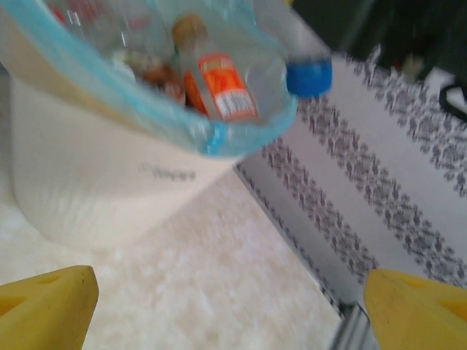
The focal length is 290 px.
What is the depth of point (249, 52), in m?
0.35
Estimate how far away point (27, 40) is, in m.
0.15
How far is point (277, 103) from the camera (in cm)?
29.5
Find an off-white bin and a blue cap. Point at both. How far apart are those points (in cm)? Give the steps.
Off-white bin: at (96, 182), depth ≈ 24.2 cm
Blue cap: at (309, 78), depth ≈ 18.9 cm
Gap across the image ≈ 17.9 cm
Depth gap = 24.2 - 18.9 = 5.3 cm
Distance = sqrt(gap across the image^2 + depth gap^2) = sqrt(17.9^2 + 5.3^2) = 18.7 cm
